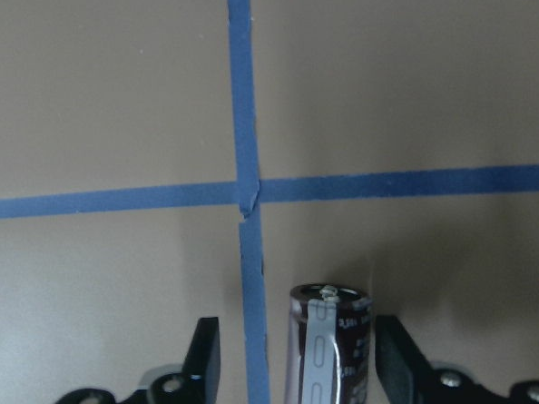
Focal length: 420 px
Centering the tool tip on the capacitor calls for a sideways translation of one centimetre to the right.
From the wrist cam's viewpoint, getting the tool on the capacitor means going up.
